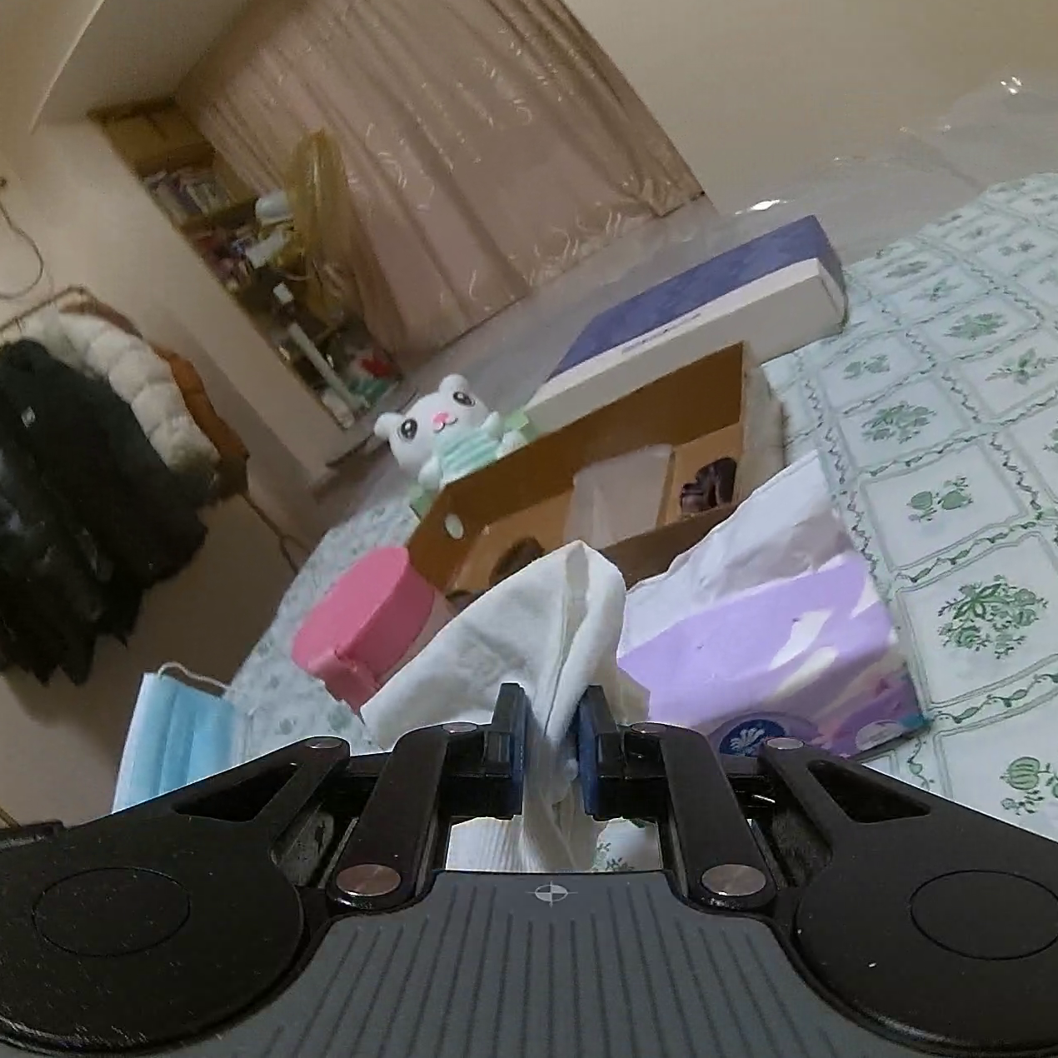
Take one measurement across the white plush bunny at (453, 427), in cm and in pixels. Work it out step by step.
True size ≈ 12.0 cm
Edge pixels: (397, 460), (487, 408)
Size in the image = √((487 - 397)² + (460 - 408)²) = 104 px
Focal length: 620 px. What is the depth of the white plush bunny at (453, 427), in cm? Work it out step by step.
Distance from the camera = focal length · true size / size in the image = 620 · 12.0 / 104 = 71.5 cm
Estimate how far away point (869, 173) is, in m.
0.828
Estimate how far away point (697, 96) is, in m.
1.046
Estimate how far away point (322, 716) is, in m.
0.553
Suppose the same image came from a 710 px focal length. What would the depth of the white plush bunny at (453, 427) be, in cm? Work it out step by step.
Distance from the camera = focal length · true size / size in the image = 710 · 12.0 / 104 = 81.9 cm
